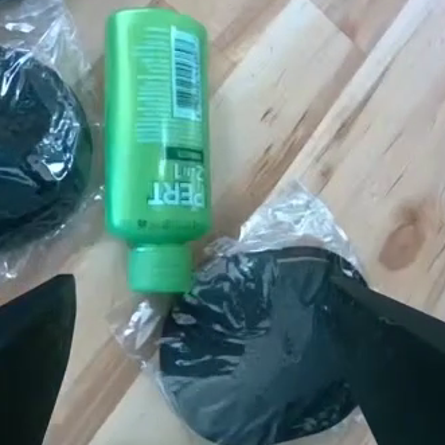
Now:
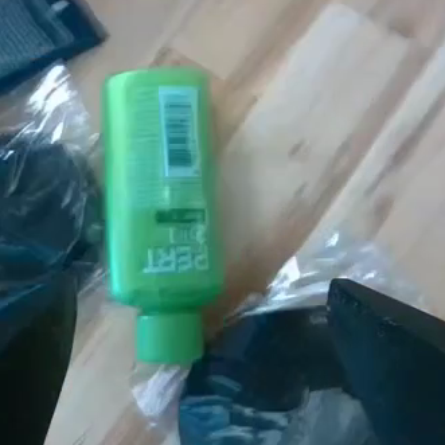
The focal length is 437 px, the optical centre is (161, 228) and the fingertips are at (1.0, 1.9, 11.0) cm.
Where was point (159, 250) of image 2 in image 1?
[165, 184]
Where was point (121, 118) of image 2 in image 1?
[128, 54]
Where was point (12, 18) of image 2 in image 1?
out of view
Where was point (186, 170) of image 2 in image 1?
[190, 112]
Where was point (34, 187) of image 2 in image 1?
[21, 109]
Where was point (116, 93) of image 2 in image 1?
[123, 28]
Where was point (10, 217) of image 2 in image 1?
out of view
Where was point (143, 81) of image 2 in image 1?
[152, 21]
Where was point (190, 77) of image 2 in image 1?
[194, 26]
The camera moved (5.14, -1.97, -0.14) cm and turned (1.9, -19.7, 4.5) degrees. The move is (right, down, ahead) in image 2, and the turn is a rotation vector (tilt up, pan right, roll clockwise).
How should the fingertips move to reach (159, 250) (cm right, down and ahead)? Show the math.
Match in image 1: (165, 184)
Lens distortion: small
Without the rotation = (165, 184) rotated by (-1.9, 19.7, -4.5) degrees = (318, 190)
Disparity in x = 318 − 159 = 159 px
Pixels from centre = 318 − 161 = 157 px
Depth = (focal length × move right − pixels from centre × move ahead) ÷ disparity = (437 × 5.14 − 157 × (-0.14)) ÷ 159 = (2246.18 − (-21.98)) ÷ 159 = 2268.16 ÷ 159 = 14.3 cm
Right of the camera = (x − centre x) × depth ÷ focal length = (159 − 161) × 14.3 ÷ 437 = -0.1 cm
Down from the camera = (y − centre y) × depth ÷ focal length = (250 − 228) × 14.3 ÷ 437 = 0.7 cm
Offset = (right, down, depth) − fingertips = (-0.1, 0.7, 14.3) − (1.0, 1.9, 11.0) = (-1.1, -1.2, 3.3) cm
Is that point where the fingertips would close? no
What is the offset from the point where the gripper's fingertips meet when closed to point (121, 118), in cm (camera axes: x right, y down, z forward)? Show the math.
Match in image 1: (128, 54)
Lens distortion: small
Without the rotation = (128, 54) rotated by (-1.9, 19.7, -4.5) degrees = (267, 63)
Disparity in x = 267 − 121 = 146 px
Pixels from centre = 267 − 161 = 106 px
Depth = (focal length × move right − pixels from centre × move ahead) ÷ disparity = (437 × 5.14 − 106 × (-0.14)) ÷ 146 = (2246.18 − (-14.84)) ÷ 146 = 2261.02 ÷ 146 = 15.5 cm
Right of the camera = (x − centre x) × depth ÷ focal length = (121 − 161) × 15.5 ÷ 437 = -1.4 cm
Down from the camera = (y − centre y) × depth ÷ focal length = (118 − 228) × 15.5 ÷ 437 = -3.9 cm
Offset = (right, down, depth) − fingertips = (-1.4, -3.9, 15.5) − (1.0, 1.9, 11.0) = (-2.4, -5.8, 4.5) cm
Is that point where the fingertips would close? no
